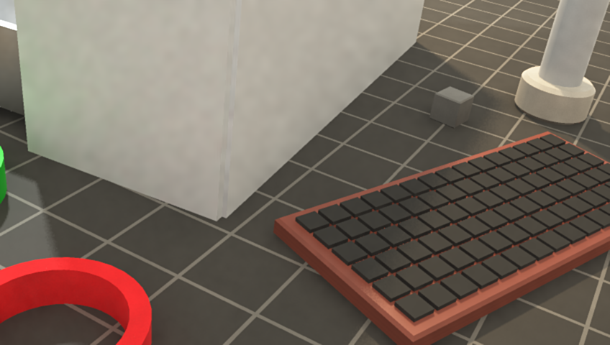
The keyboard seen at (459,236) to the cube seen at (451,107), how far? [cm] 20.6 centimetres.
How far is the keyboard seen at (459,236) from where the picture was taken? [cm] 46.2 centimetres.
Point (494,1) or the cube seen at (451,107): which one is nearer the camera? The cube seen at (451,107).
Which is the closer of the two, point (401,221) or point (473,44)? Point (401,221).
